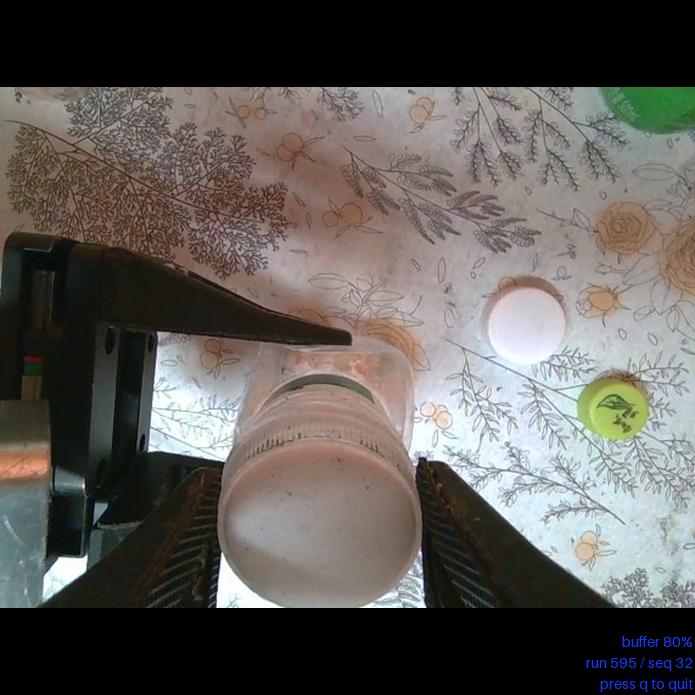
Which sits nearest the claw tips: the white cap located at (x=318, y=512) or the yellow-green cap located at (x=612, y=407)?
The white cap.
